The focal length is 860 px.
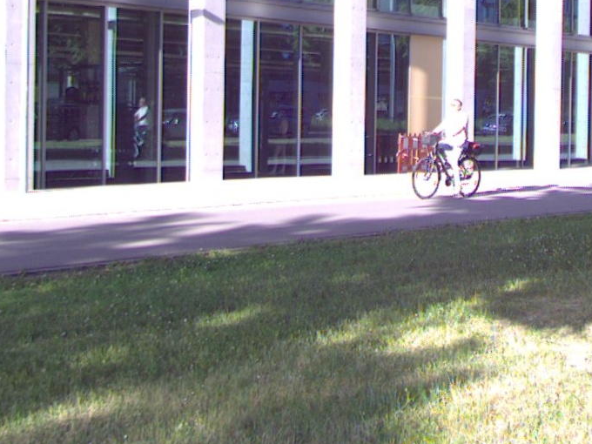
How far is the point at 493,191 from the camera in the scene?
15802 millimetres

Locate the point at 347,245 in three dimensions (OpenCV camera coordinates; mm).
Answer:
(589, 249, 9854)

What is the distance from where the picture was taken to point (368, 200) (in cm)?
1393

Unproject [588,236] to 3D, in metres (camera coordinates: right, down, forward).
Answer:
(3.42, 0.15, 10.12)

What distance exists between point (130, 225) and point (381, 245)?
3.15 metres

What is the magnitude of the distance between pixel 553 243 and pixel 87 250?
199 inches

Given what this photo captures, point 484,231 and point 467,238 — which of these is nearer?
point 467,238

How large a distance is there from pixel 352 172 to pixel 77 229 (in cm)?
904

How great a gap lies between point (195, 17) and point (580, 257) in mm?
9720

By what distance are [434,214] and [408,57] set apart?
34.9 feet

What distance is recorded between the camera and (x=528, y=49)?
25423 millimetres

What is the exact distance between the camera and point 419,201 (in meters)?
14.1

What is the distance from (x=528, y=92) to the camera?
2563 cm

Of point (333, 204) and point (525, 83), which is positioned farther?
point (525, 83)

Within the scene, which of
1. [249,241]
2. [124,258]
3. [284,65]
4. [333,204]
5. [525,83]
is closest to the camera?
[124,258]

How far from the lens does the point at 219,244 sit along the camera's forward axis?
31.8ft

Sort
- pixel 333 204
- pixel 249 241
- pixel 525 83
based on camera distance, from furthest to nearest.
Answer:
pixel 525 83 → pixel 333 204 → pixel 249 241

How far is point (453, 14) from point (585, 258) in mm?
13114

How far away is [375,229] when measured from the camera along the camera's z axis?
11.1m

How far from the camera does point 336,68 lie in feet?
61.6

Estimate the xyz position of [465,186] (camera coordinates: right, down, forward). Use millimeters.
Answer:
(3273, -659, 16654)

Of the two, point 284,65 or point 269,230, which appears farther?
point 284,65

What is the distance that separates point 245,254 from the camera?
30.3ft
